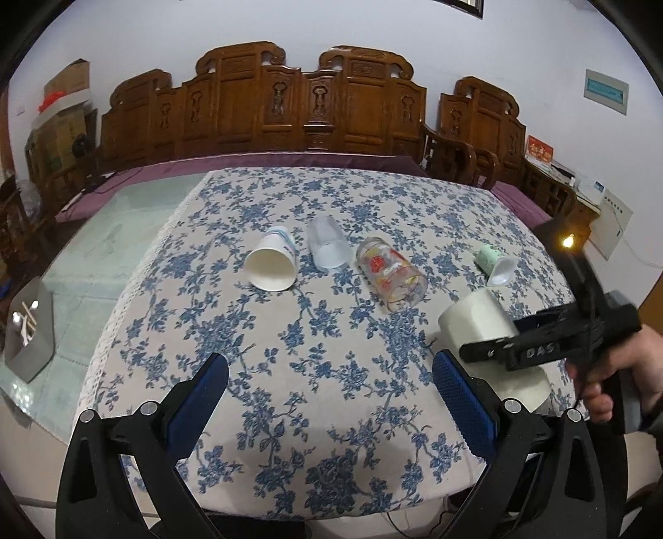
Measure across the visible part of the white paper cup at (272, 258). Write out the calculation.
Actual size: about 7.0 cm
Endpoints: (256, 245), (296, 279)
Size in the image = sqrt((296 - 256)^2 + (279 - 245)^2) = 52 px
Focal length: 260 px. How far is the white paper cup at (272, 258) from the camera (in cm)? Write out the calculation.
Depth = focal length * actual size / size in the image = 260 * 7.0 / 52 = 35.0 cm
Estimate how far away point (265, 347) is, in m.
0.287
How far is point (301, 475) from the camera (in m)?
0.187
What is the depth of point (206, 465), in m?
0.178
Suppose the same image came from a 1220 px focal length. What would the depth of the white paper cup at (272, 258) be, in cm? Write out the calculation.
Depth = focal length * actual size / size in the image = 1220 * 7.0 / 52 = 164.2 cm
